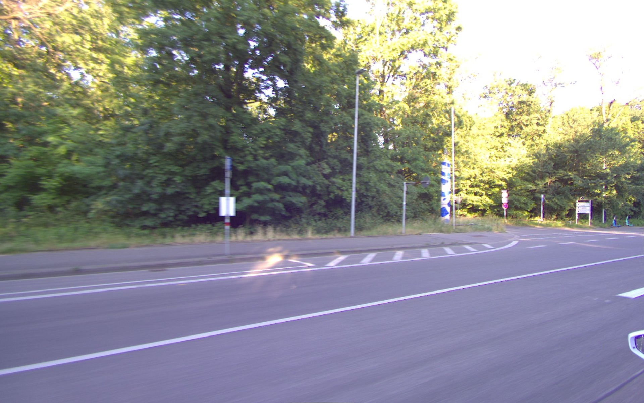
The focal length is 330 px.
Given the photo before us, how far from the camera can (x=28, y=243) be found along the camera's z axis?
35.7 ft

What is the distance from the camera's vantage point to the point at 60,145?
1523cm

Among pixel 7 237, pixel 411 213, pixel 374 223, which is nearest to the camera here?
pixel 7 237

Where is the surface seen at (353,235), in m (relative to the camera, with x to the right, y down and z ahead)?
(1.46, 1.53, 16.56)

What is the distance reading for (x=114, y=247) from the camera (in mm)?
11365

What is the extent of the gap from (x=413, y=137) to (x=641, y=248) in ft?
52.9

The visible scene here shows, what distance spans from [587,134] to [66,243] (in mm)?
42331

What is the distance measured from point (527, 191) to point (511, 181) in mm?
2104

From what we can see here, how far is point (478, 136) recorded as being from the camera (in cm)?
4159

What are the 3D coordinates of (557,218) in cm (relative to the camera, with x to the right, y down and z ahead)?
(2253, 132, 3187)

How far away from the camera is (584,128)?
104 ft

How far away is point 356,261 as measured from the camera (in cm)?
965

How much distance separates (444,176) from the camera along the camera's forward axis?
24.5 meters

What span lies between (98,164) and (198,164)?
3.92 m

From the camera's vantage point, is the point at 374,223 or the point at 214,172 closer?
the point at 214,172

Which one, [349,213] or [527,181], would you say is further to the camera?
[527,181]

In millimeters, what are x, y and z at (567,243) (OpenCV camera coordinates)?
(10581, 1671, 14402)

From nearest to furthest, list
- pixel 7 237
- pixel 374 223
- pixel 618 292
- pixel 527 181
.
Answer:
pixel 618 292 < pixel 7 237 < pixel 374 223 < pixel 527 181

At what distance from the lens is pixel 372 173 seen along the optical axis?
19.9 metres

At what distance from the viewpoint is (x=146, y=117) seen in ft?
50.2

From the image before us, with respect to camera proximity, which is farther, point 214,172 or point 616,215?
point 616,215

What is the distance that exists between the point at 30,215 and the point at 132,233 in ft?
11.9

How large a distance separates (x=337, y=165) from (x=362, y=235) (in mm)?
4782
